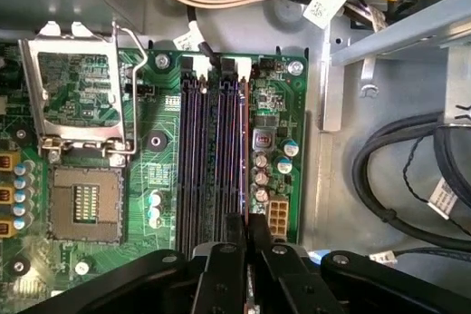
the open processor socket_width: 0.04 m.
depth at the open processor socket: 0.20 m.
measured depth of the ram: 0.18 m.
